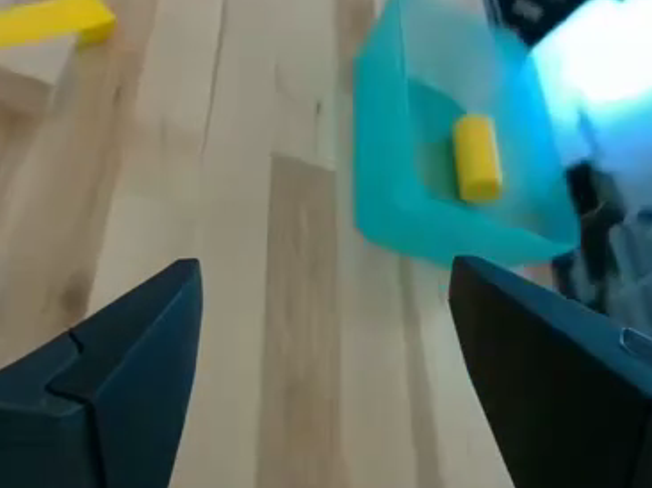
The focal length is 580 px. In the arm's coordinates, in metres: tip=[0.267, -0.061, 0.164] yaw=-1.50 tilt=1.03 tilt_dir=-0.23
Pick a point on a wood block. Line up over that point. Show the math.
Wood block: pixel (11, 77)
Spot straight below the gripper: (110, 447)
Gap right in the image ≈ -0.079 m
Gap up in the image ≈ 0.151 m
Image right, in the arm's axes = (cos(yaw), sin(yaw)) = (cos(-1.50), sin(-1.50)) = (0.071, -0.997)
Image up, in the arm's axes = (-sin(yaw), cos(yaw)) = (0.997, 0.071)
Move = gap right * image right + gap up * image up = -0.079 * (0.071, -0.997) + 0.151 * (0.997, 0.071) = (0.145, 0.089) m
New position = tip + move = (0.267, -0.061) + (0.145, 0.089) = (0.412, 0.028) m
Distance to move = sqrt(0.145^2 + 0.089^2) = 0.170 m
Lined up before moving (within 0.02 m)? 0.170 >= 0.02, so no
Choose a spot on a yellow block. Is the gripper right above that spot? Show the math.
Yellow block: pixel (72, 15)
Spot straight below the gripper: (110, 447)
Gap right in the image ≈ -0.061 m
Gap up in the image ≈ 0.214 m
Image right, in the arm's axes = (cos(yaw), sin(yaw)) = (cos(-1.50), sin(-1.50)) = (0.071, -0.997)
Image up, in the arm's axes = (-sin(yaw), cos(yaw)) = (0.997, 0.071)
Move = gap right * image right + gap up * image up = -0.061 * (0.071, -0.997) + 0.214 * (0.997, 0.071) = (0.209, 0.076) m
New position = tip + move = (0.267, -0.061) + (0.209, 0.076) = (0.476, 0.015) m
Distance to move = sqrt(0.209^2 + 0.076^2) = 0.222 m
Lined up (within 0.02 m)? 0.222 >= 0.02, so no
